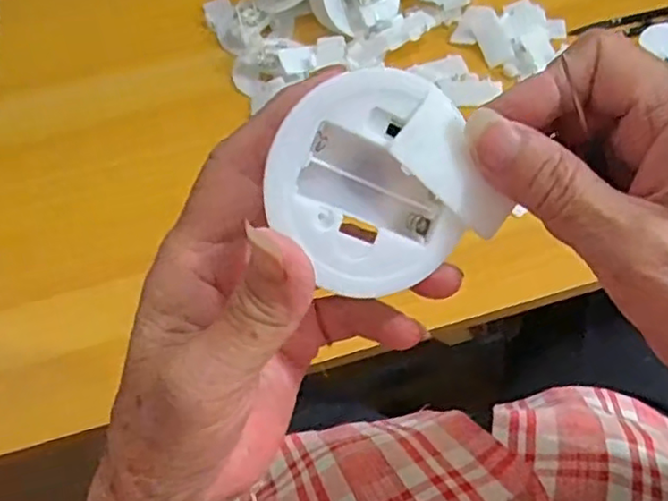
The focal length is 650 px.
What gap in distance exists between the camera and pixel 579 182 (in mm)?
186

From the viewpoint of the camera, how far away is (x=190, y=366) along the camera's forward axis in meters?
0.188

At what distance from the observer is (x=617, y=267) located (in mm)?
177

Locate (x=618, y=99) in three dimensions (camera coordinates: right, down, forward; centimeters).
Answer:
(8.3, -4.4, 18.7)

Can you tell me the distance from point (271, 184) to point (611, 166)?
0.352 feet

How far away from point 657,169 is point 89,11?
56.9cm

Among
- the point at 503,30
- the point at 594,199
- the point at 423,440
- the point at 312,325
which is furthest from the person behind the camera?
the point at 503,30

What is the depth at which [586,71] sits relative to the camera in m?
0.190

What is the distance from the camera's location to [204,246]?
20.1cm

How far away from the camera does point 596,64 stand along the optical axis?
0.189m

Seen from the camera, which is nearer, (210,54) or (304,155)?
(304,155)

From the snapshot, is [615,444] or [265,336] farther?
[615,444]

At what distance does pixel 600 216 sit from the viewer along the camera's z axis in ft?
0.592

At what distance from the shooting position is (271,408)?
9.35 inches

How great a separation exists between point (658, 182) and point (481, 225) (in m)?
0.054

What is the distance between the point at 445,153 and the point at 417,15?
0.383 m

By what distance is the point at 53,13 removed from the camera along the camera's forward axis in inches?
24.27

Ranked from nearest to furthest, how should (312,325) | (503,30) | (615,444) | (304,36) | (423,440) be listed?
(312,325) < (615,444) < (423,440) < (503,30) < (304,36)

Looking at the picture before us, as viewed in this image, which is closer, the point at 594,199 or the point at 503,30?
the point at 594,199

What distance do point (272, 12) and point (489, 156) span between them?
41.5 cm

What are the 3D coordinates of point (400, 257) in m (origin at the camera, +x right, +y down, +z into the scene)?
(0.021, 0.002, 0.204)

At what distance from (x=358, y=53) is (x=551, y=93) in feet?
1.152

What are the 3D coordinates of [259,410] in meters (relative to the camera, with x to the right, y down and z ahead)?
(-0.026, 0.057, 0.235)
